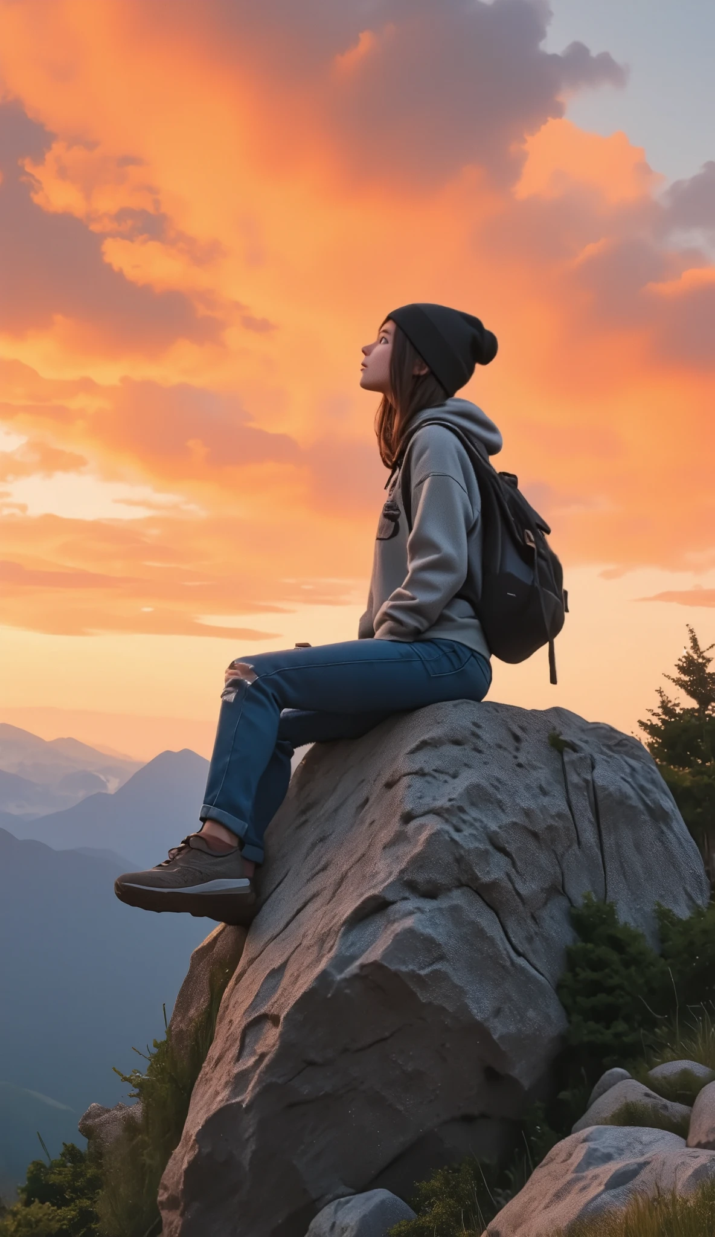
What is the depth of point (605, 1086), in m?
4.305
